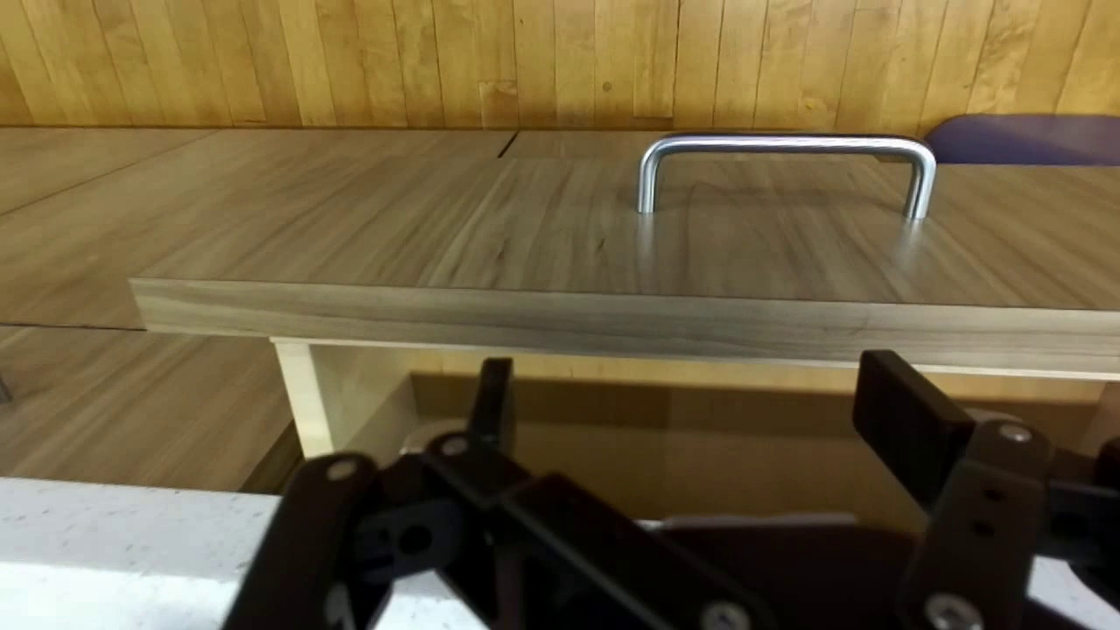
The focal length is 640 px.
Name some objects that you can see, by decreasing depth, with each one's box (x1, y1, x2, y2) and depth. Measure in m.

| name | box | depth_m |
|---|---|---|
| purple chair | [925, 115, 1120, 165] | 0.828 |
| wooden drawer | [278, 341, 1120, 529] | 0.342 |
| wooden drawer | [0, 327, 300, 491] | 0.333 |

